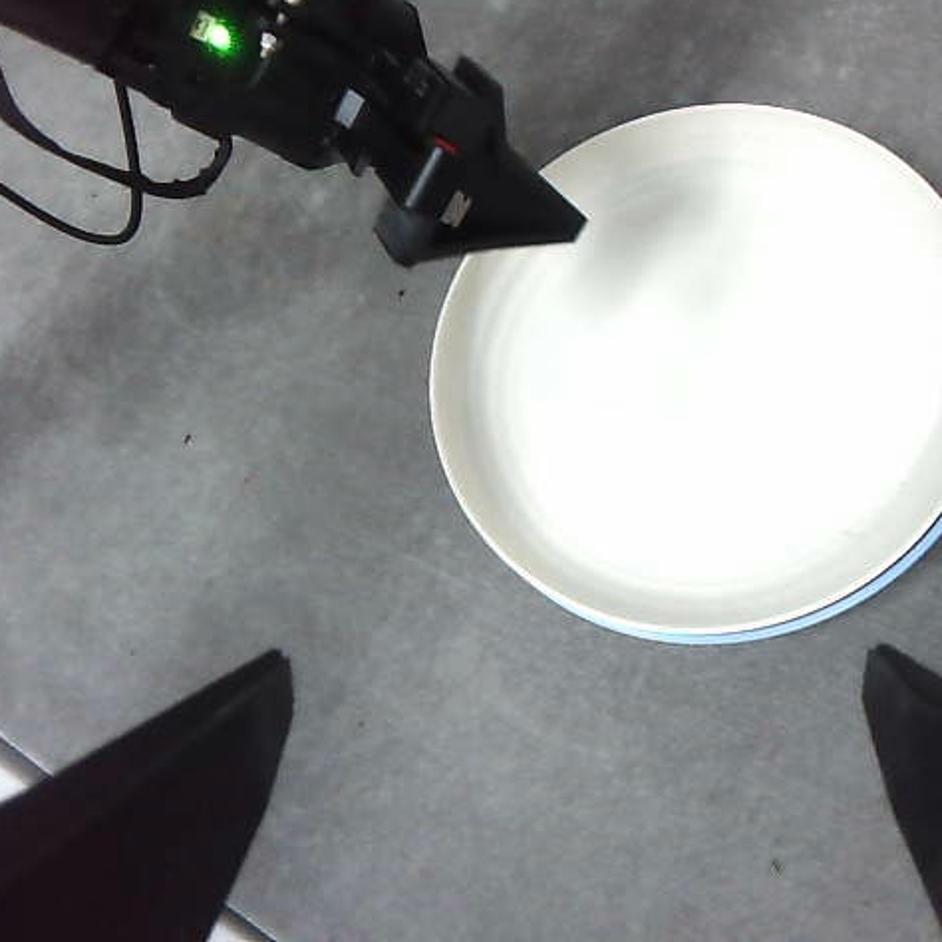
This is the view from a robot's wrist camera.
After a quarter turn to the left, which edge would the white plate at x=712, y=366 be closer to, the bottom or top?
top
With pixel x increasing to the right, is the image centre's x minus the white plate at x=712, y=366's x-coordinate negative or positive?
negative
